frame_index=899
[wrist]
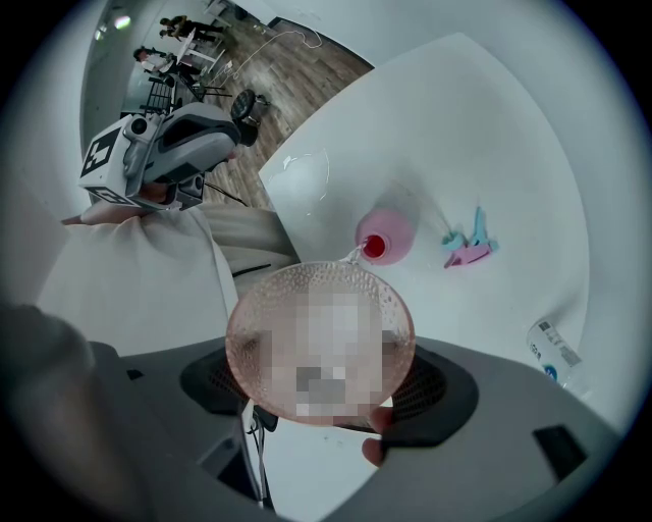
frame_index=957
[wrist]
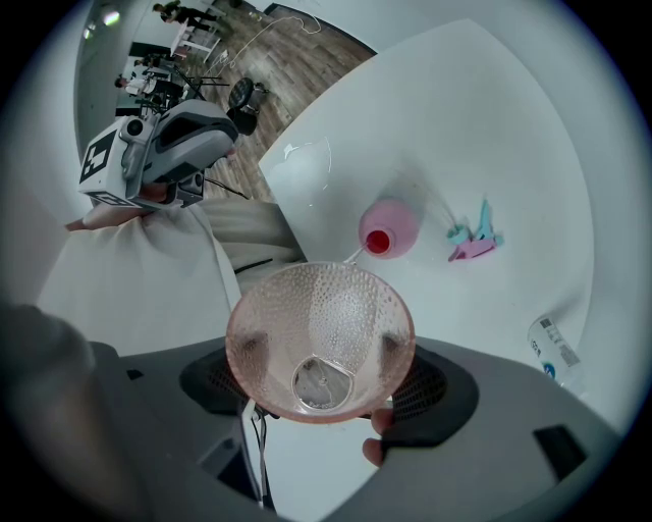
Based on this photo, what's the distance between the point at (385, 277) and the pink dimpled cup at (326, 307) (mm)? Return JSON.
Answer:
{"estimate_mm": 222}
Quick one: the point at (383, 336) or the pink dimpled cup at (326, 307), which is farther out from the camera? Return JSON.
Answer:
{"estimate": "pink dimpled cup at (326, 307)"}
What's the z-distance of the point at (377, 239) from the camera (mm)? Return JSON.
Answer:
{"estimate_mm": 126}
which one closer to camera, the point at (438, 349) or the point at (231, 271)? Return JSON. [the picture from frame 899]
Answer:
{"estimate": "point at (438, 349)"}
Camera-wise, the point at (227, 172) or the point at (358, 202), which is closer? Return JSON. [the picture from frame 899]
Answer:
{"estimate": "point at (358, 202)"}
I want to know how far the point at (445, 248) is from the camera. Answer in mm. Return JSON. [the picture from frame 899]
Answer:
{"estimate_mm": 211}
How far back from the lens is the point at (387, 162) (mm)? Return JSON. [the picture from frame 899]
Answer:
{"estimate_mm": 224}
